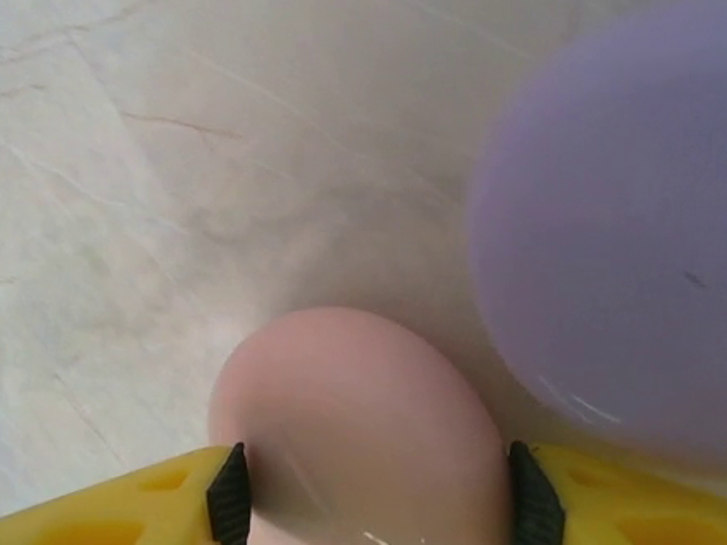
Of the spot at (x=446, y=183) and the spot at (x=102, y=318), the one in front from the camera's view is the spot at (x=446, y=183).
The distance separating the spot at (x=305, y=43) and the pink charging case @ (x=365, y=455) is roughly 0.058 m.
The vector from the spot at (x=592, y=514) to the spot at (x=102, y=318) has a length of 0.102 m.
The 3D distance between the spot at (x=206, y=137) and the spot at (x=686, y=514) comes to 0.085 m.
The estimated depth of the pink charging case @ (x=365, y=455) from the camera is 0.089 m.
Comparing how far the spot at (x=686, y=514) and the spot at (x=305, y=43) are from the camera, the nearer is the spot at (x=686, y=514).
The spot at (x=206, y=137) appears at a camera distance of 0.105 m.
